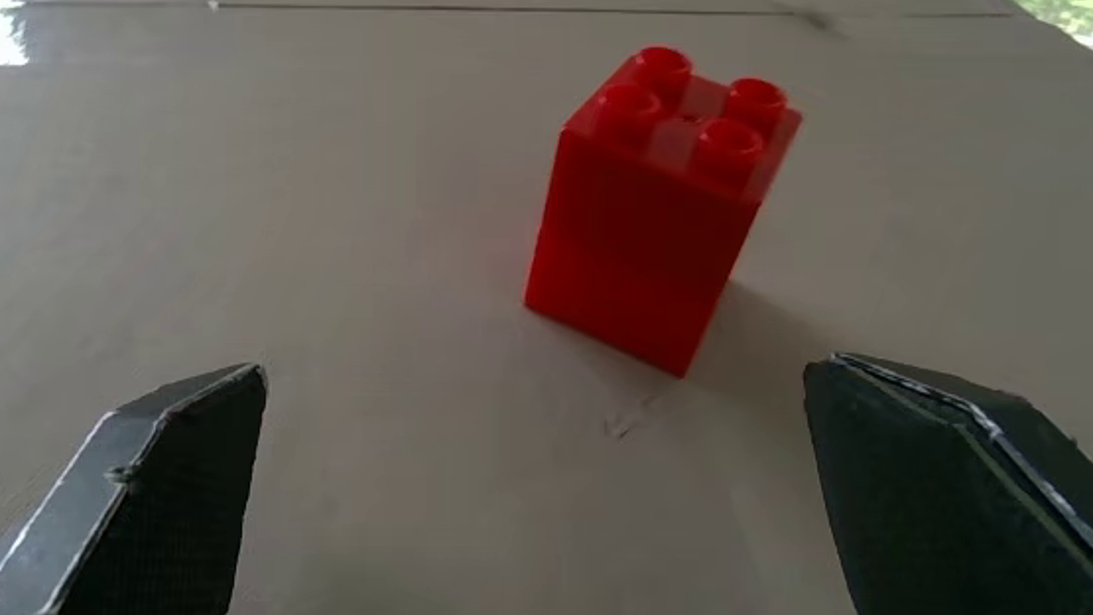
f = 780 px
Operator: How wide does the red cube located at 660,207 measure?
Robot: Roughly 33 millimetres
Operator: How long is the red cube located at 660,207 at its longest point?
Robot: Roughly 52 millimetres
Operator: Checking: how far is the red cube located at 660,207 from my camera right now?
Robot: Roughly 127 millimetres
